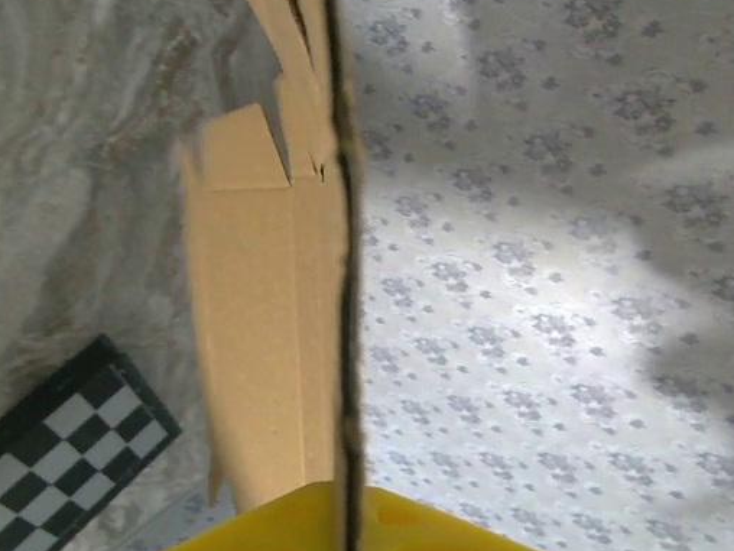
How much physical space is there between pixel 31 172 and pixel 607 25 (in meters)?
0.481

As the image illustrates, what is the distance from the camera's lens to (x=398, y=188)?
66.3 cm

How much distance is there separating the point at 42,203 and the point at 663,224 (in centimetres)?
53.3

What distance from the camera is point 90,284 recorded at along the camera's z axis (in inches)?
21.36

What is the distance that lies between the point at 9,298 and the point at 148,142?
188 millimetres

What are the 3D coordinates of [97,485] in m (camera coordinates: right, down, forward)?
(-0.305, 0.237, 0.612)

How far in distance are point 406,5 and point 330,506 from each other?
1.886ft

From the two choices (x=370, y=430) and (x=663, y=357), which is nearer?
(x=663, y=357)

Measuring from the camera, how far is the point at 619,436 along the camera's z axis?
0.609m

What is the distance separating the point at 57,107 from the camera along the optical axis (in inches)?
17.58

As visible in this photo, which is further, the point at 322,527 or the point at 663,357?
the point at 663,357

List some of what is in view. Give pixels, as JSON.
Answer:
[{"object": "cardboard", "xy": [265, 346]}]

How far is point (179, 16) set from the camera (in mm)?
501

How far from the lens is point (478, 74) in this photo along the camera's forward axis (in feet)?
1.808

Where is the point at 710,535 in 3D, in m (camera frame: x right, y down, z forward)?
(0.354, 0.269, 0.586)

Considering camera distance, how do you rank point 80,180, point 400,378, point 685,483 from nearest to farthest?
point 80,180 < point 685,483 < point 400,378

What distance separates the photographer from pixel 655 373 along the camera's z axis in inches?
21.93

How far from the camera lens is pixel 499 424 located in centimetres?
70.7
